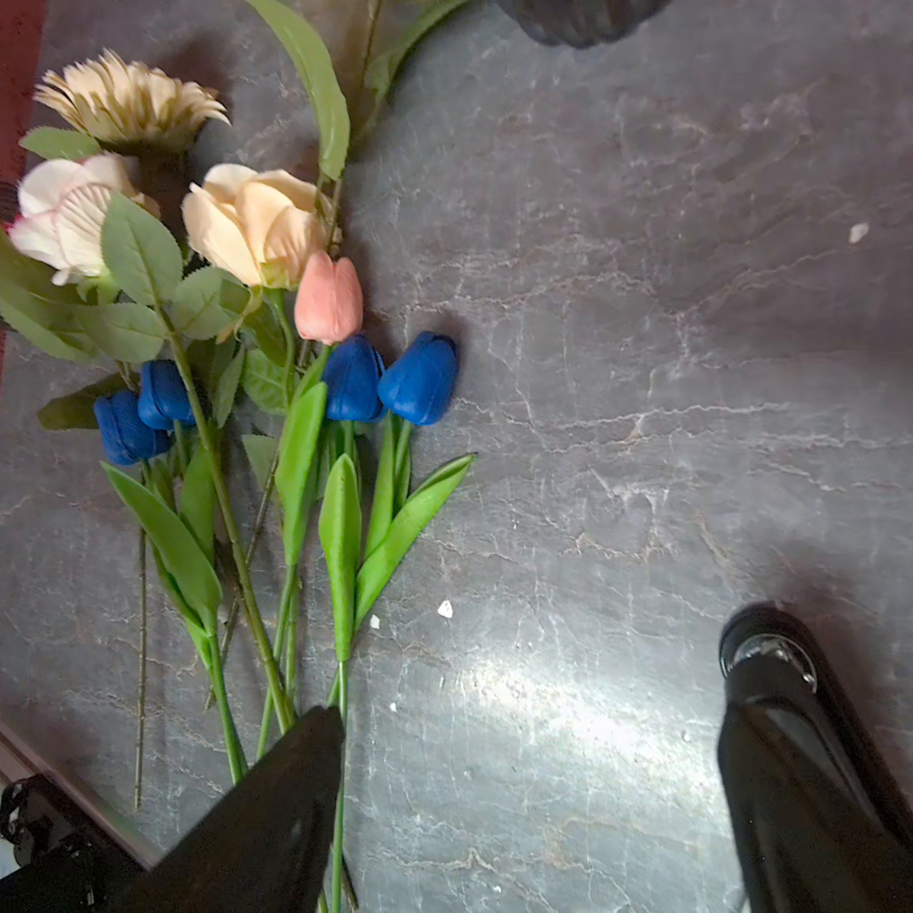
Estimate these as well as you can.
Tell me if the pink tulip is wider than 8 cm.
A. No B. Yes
A
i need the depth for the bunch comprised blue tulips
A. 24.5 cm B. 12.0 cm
A
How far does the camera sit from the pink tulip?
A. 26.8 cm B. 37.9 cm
A
